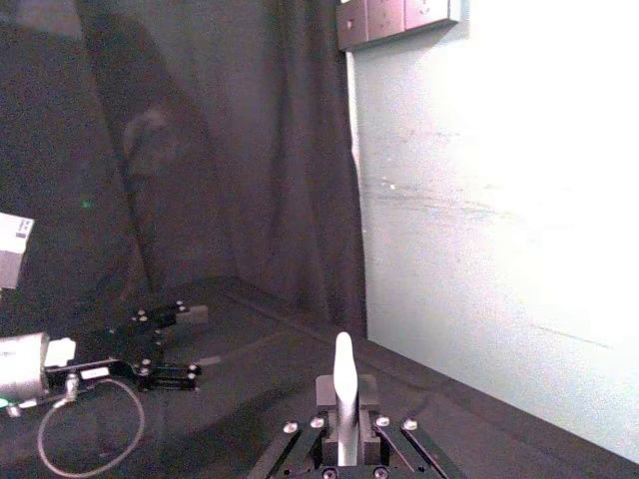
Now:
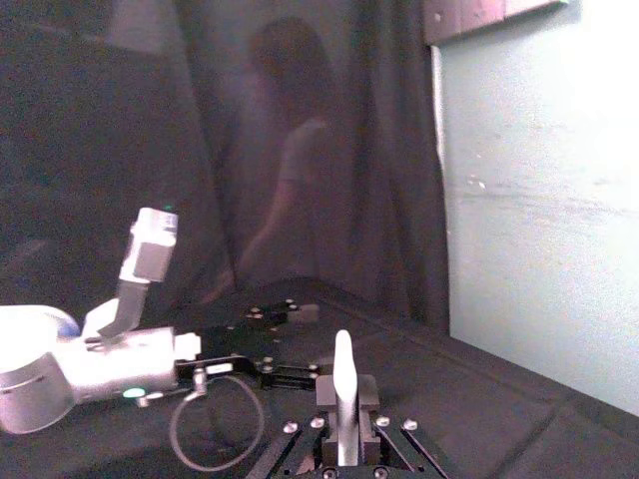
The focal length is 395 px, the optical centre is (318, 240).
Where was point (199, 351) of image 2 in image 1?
[72, 357]
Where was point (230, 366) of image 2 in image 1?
[106, 370]
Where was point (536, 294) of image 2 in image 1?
[439, 290]
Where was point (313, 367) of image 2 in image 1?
[192, 368]
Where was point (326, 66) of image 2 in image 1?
[242, 66]
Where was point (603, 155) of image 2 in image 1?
[490, 162]
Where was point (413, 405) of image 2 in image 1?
[305, 402]
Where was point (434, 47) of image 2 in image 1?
[347, 53]
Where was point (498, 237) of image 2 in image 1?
[407, 236]
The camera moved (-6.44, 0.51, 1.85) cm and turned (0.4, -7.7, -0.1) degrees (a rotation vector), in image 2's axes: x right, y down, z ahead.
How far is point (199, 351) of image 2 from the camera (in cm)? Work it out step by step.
Same point in image 1: (72, 357)
Lens distortion: small
With the camera's turn undone = (72, 357) rotated by (-0.4, 7.7, 0.1) degrees = (140, 351)
Shift in x = 140 - 199 = -59 px
Pixels from centre = 140 - 318 = -178 px
Depth = (focal length * move right - pixels from centre * move ahead) / shift = (395 * (-6.44) - (-178) * 1.85) / (-59) = (-2543.8 - (-329.3)) / (-59) = -2214.5 / (-59) = 37.5 cm
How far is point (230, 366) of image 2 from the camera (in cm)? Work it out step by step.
Same point in image 1: (106, 370)
Lens distortion: small
With the camera's turn undone = (106, 370) rotated by (-0.4, 7.7, 0.1) degrees = (170, 365)
Shift in x = 170 - 230 = -60 px
Pixels from centre = 170 - 318 = -148 px
Depth = (focal length * move right - pixels from centre * move ahead) / shift = (395 * (-6.44) - (-148) * 1.85) / (-60) = (-2543.8 - (-273.8)) / (-60) = -2270 / (-60) = 37.8 cm
